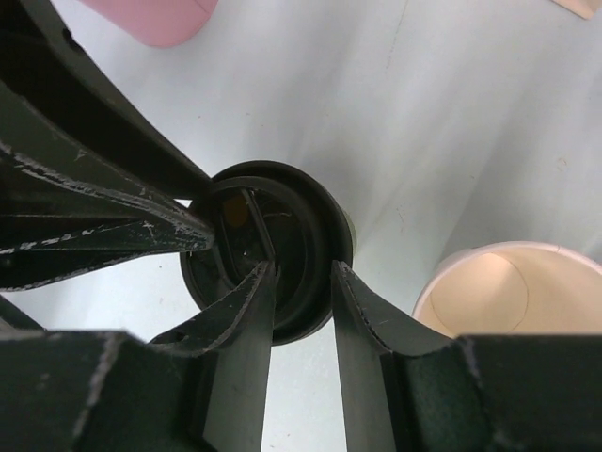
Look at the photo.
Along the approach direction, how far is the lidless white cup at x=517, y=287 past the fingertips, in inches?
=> Around 1.6 inches.
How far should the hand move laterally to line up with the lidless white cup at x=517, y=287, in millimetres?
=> Right: 143 millimetres.
